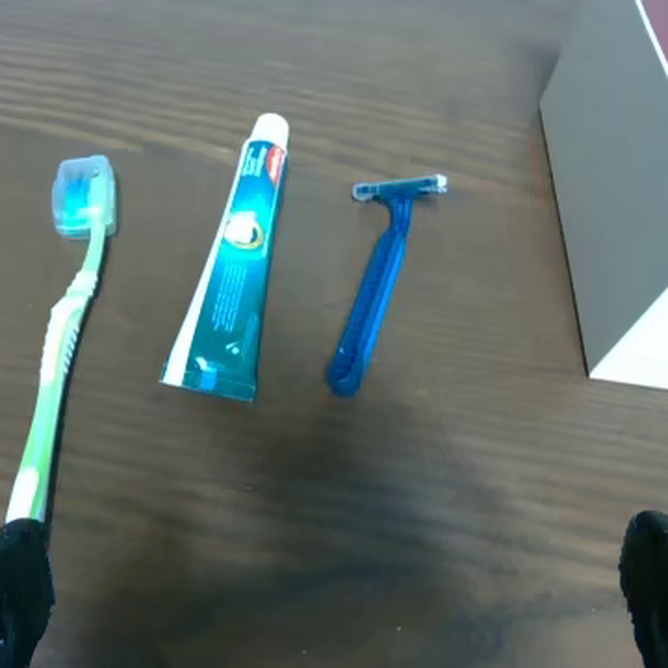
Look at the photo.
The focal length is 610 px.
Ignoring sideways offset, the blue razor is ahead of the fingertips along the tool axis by 21.6 centimetres.
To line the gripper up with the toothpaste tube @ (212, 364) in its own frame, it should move 4.0 centimetres left and 3.4 centimetres down.
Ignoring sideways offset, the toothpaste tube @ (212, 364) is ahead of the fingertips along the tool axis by 12.1 centimetres.
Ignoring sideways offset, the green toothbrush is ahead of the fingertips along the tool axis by 18.7 centimetres.
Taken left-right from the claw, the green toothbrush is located 10.2 centimetres left.
